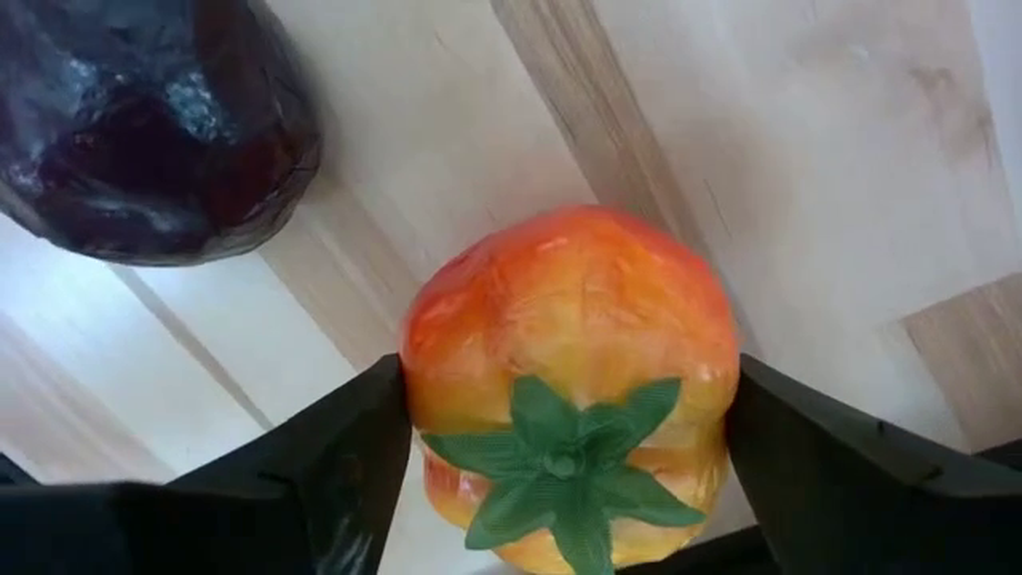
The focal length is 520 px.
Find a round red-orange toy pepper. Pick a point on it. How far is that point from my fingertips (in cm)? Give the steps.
Where the fingertips would meet: pixel (566, 377), depth ≈ 10.9 cm
Round red-orange toy pepper: pixel (569, 326), depth ≈ 8.4 cm
Forward = object depth − fingertip depth = 8.4 − 10.9 = -2.5 cm
Right of the fingertips ≈ -0.2 cm
Down from the fingertips ≈ -1.2 cm
Distance = √(forward² + right² + down²) = √((-2.5)² + (-0.2)² + (-1.2)²) = 2.8 cm
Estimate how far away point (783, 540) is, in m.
0.083
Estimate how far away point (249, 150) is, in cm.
9.5
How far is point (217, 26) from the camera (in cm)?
9.0
